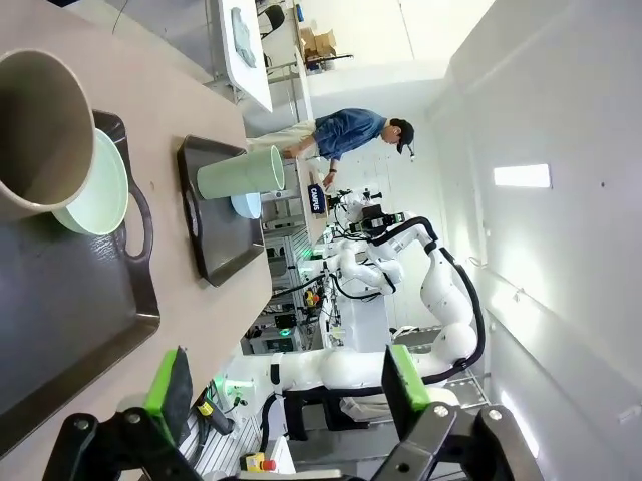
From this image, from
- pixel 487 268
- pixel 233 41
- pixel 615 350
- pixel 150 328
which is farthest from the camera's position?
pixel 487 268

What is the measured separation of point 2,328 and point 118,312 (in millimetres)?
179

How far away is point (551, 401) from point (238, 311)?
2.855 metres

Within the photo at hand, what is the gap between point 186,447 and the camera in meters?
0.701

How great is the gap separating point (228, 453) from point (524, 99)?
2853 mm

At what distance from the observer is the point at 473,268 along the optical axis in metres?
4.245

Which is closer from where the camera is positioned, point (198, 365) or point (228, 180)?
point (198, 365)

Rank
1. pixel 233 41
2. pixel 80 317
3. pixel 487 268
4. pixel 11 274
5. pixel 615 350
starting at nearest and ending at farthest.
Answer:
pixel 11 274
pixel 80 317
pixel 233 41
pixel 615 350
pixel 487 268

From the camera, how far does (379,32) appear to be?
13.310 feet

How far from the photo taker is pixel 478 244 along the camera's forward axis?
156.62 inches

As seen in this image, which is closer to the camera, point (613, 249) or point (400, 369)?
point (400, 369)

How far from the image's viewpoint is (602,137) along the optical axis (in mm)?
1491

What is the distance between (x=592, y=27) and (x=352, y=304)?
2.351m

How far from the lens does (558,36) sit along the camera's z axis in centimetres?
156.6

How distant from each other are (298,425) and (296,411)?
0.115 m

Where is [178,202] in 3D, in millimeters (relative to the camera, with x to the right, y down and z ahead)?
(-235, -79, 600)

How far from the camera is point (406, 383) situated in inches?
4.35

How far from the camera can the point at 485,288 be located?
3926 mm

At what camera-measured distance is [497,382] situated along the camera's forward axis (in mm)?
3704

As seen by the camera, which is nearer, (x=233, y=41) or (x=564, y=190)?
(x=233, y=41)

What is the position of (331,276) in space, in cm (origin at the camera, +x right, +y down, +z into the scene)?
(12.9, 19.8, 260.1)

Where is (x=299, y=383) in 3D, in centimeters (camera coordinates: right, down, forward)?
(-3.9, 36.9, 95.1)

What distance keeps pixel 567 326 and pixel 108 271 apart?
2.781 metres
